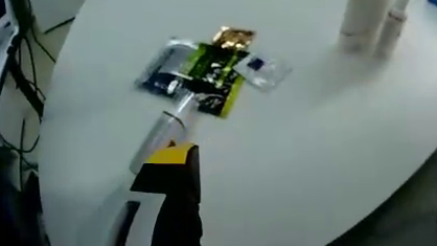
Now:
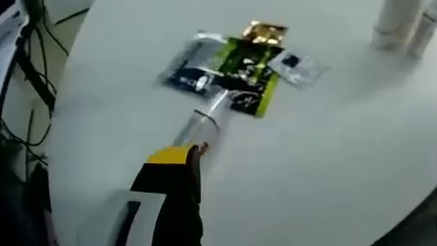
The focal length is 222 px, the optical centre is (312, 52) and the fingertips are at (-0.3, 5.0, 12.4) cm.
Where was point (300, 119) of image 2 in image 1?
[262, 120]
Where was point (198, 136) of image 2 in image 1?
[165, 135]
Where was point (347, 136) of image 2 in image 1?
[309, 136]
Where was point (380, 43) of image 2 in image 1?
[345, 44]
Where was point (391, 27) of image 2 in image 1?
[357, 28]
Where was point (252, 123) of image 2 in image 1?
[217, 123]
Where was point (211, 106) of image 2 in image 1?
[178, 107]
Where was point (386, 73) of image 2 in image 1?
[353, 74]
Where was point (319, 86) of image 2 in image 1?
[282, 87]
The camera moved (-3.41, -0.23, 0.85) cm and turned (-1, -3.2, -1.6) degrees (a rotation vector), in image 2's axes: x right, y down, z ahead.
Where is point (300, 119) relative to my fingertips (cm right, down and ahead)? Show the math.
In image 1: (262, 120)
Lens distortion: too large to triangulate
Estimated depth: about 24.7 cm
Right of the camera: about -1.4 cm
Down from the camera: about 7.7 cm
Offset = (right, down, depth) - fingertips = (-1.4, 7.7, 24.7) - (-0.3, 5.0, 12.4) = (-1.1, 2.7, 12.3) cm
If I closed now, would that point be between the fingertips? no
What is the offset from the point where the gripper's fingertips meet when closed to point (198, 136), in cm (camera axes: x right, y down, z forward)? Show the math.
In image 1: (165, 135)
Lens distortion: too large to triangulate
Estimated depth: about 18.2 cm
Right of the camera: about -10.9 cm
Down from the camera: about 8.0 cm
Offset = (right, down, depth) - fingertips = (-10.9, 8.0, 18.2) - (-0.3, 5.0, 12.4) = (-10.6, 3.0, 5.8) cm
If I closed now, would that point be between the fingertips? no
